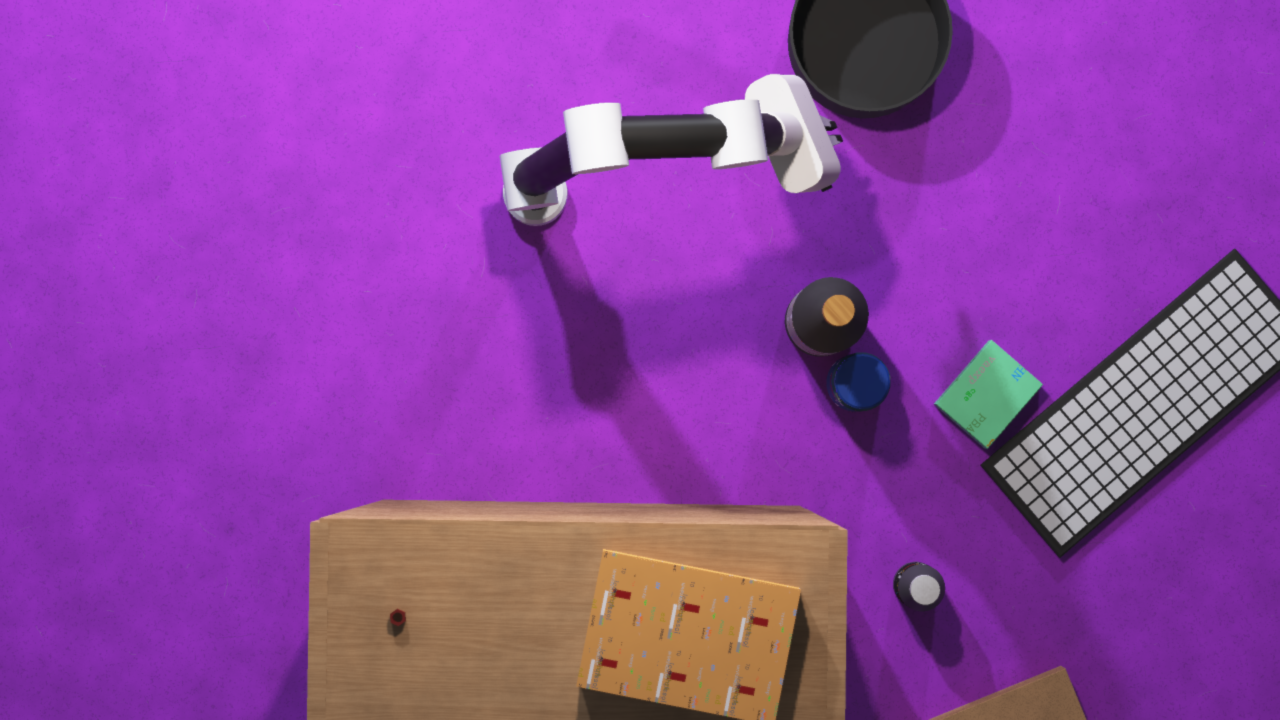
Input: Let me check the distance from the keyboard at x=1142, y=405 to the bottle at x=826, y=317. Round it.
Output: around 0.5m
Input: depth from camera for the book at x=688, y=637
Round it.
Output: around 2.5m
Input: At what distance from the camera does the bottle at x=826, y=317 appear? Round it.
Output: around 2.8m
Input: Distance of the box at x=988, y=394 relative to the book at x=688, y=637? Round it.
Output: around 0.7m
